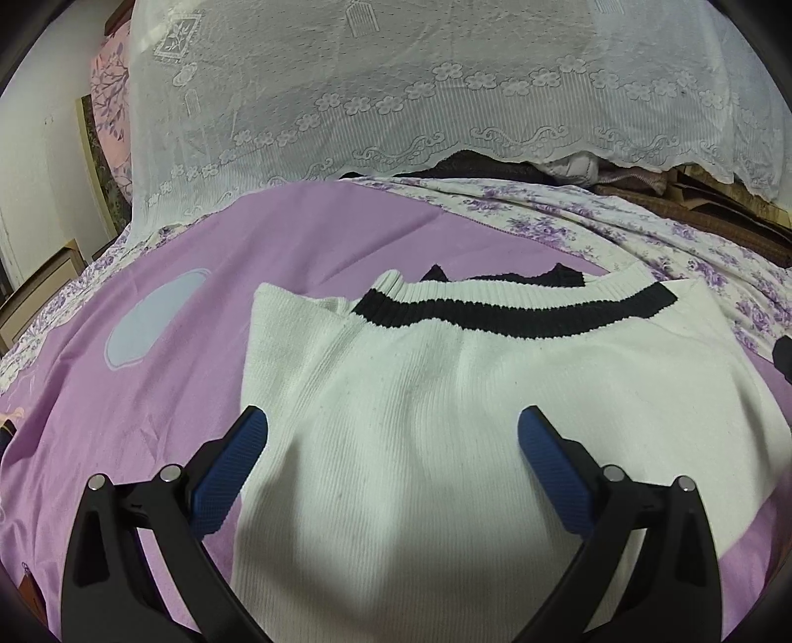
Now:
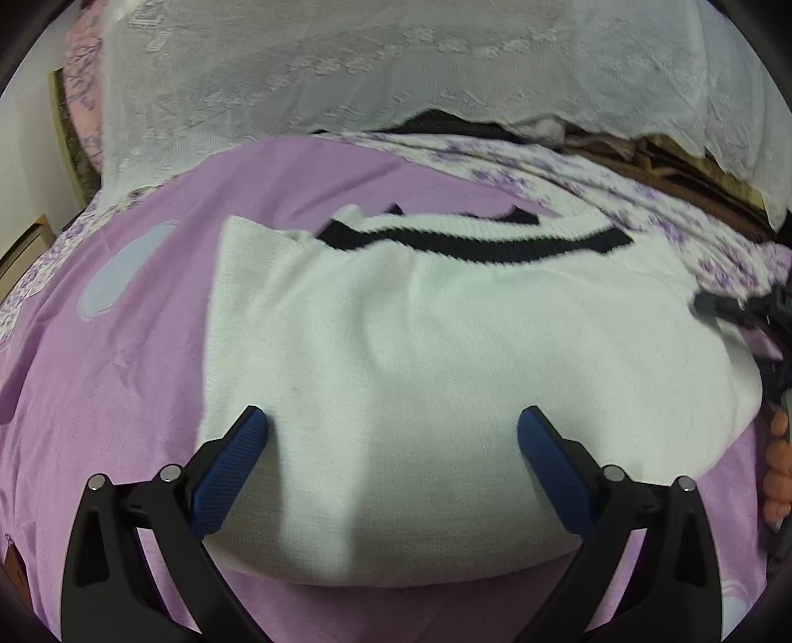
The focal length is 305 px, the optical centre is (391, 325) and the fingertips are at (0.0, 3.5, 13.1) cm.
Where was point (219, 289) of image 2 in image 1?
[253, 367]
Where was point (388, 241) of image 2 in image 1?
[432, 317]
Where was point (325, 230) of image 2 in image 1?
[365, 302]
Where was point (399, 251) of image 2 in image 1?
[444, 329]
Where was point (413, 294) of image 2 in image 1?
[460, 381]
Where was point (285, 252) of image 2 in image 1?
[322, 326]
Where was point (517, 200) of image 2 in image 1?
[559, 254]
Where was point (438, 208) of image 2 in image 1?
[481, 270]
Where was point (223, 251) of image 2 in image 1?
[256, 323]
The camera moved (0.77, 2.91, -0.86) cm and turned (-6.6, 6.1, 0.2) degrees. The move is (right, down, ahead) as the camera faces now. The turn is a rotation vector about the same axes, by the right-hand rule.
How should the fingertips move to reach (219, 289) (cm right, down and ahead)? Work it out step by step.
Match in image 1: (253, 367)
Lens distortion: too large to triangulate
Estimated depth ≈ 17.2 cm
Right of the camera ≈ -11.1 cm
Down from the camera ≈ -2.3 cm
Offset = (right, down, depth) − fingertips = (-11.1, -2.3, 17.2) − (0.0, 3.5, 13.1) = (-11.1, -5.8, 4.1) cm
Between the fingers? no
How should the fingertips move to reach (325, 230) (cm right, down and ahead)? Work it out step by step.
Match in image 1: (365, 302)
Lens distortion: too large to triangulate
Estimated depth ≈ 20.1 cm
Right of the camera ≈ -4.6 cm
Down from the camera ≈ -6.6 cm
Offset = (right, down, depth) − fingertips = (-4.6, -6.6, 20.1) − (0.0, 3.5, 13.1) = (-4.6, -10.1, 7.0) cm
Between the fingers? no
